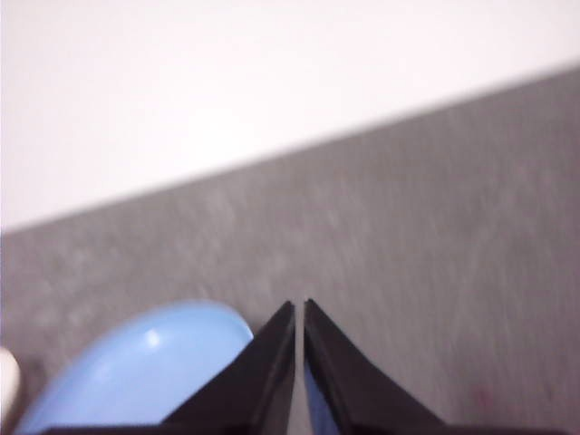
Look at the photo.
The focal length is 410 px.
Right now, the blue plate seen at (137,372) is thirty-one centimetres from the gripper tips.
